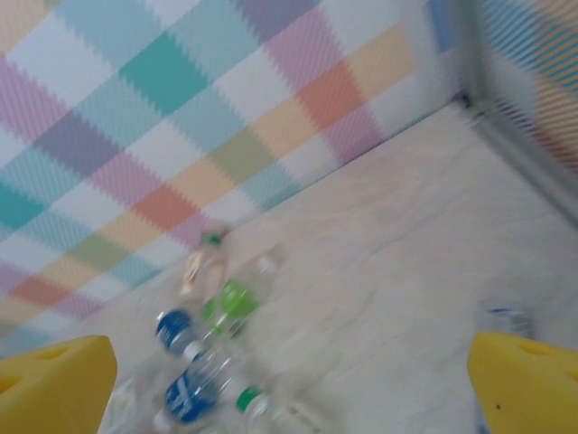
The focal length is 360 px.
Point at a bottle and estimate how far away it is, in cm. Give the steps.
Position in the image: (226, 312)
Opposite edges: (211, 329), (281, 254)
Apparent span = √((281 − 211)² + (329 − 254)²) = 103 px
Real span ≈ 16.7 cm
Depth = focal length × real span ÷ apparent span = 360 × 16.7 ÷ 103 = 58.4 cm
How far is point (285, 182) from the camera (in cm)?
66.1
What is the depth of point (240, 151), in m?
0.59
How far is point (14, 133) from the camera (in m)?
0.49
